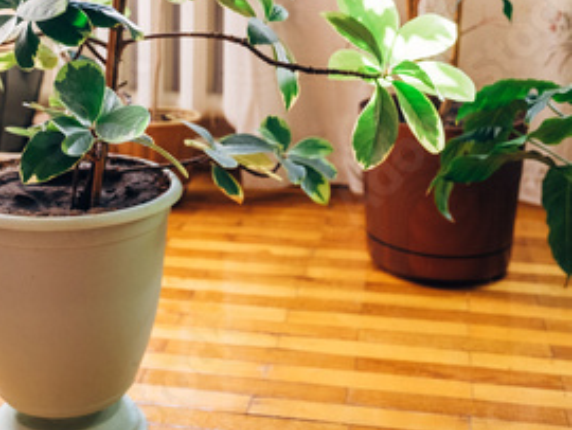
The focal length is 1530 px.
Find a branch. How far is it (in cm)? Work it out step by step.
Pixel: (251, 49)
Opposite edges: (126, 39), (371, 79)
Apparent span = √((371 - 126)² + (79 - 39)²) = 248 px
Real span ≈ 29.4 cm
Depth = focal length × real span / apparent span = 1530 × 29.4 / 248 = 181.4 cm
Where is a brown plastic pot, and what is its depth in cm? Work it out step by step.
Pixel: (433, 234)
Opposite edges: (365, 189), (509, 248)
Apparent span = √((509 - 365)² + (248 - 189)²) = 156 px
Real span ≈ 24.4 cm
Depth = focal length × real span / apparent span = 1530 × 24.4 / 156 = 239.3 cm
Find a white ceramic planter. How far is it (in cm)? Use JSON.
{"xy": [62, 329], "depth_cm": 174.1}
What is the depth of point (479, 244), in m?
2.385
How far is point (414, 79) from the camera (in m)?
1.529
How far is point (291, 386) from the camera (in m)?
2.041
